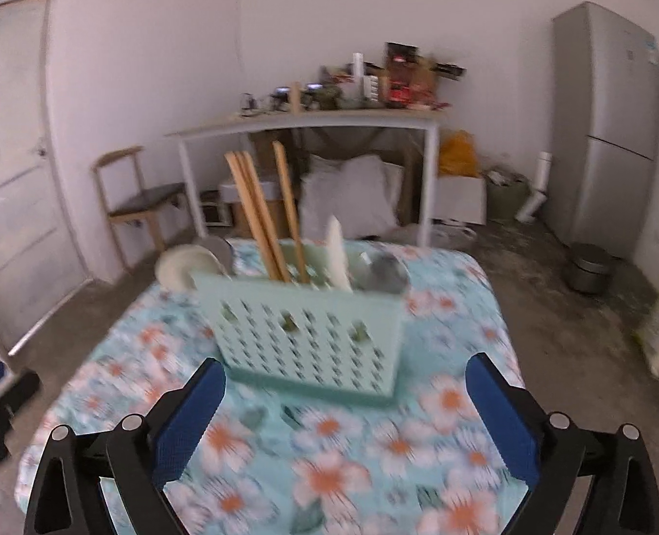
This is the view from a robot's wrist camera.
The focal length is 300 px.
From the camera's point of view, is pixel [251, 195] more than 0.2 m away?
yes
Would you say pixel [480, 238] is behind pixel [347, 334], depth-wise, from the camera's view?
yes
Camera distance of pixel [209, 83]? Use metres. Roughly is fine.
1.9 m
what is distance of pixel [427, 342] to the camera
Use metres. Roughly is fine.
0.3 m
